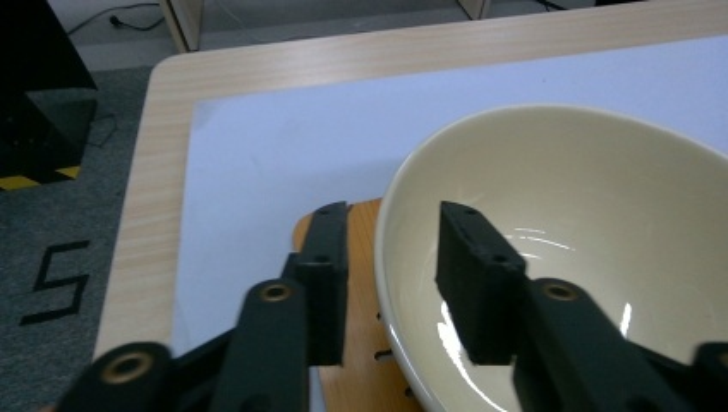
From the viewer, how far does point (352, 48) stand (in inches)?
12.11

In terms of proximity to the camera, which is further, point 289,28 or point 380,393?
point 289,28

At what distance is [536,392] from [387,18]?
5.905ft

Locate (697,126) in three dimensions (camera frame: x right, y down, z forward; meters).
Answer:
(0.205, -0.050, 0.226)

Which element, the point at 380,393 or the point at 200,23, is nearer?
the point at 380,393

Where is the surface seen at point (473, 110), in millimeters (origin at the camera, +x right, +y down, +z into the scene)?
(69, -60, 233)

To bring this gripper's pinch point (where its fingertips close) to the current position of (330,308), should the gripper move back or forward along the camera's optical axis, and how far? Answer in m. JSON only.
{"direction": "back", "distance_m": 0.036}

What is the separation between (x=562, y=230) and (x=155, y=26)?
1875mm

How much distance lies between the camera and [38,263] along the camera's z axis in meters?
0.891

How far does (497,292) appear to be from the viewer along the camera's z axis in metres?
0.072

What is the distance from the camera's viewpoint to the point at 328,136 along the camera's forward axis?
0.219 metres

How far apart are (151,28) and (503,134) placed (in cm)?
185.7

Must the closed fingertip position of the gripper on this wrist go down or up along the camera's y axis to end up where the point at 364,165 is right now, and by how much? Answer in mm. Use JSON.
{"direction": "up", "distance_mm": 30}

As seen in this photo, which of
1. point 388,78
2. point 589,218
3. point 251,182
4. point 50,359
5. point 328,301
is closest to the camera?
point 328,301

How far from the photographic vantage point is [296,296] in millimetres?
68

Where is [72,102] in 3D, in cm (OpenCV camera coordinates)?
(-96.0, -34.7, 122.2)

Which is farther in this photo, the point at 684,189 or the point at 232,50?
the point at 232,50

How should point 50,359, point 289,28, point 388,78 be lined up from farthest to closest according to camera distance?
1. point 289,28
2. point 50,359
3. point 388,78

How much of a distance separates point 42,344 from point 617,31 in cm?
110.1

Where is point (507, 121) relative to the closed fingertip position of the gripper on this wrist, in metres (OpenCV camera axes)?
(0.040, -0.037, 0.014)

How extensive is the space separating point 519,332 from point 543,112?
3.41 inches

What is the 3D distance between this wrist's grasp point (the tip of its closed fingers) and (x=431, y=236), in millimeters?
20

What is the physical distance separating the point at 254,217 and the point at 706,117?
0.917ft

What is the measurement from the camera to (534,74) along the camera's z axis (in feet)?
0.841

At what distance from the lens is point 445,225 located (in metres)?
0.092

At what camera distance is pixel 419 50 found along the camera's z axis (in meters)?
0.305

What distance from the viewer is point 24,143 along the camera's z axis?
108.7 centimetres
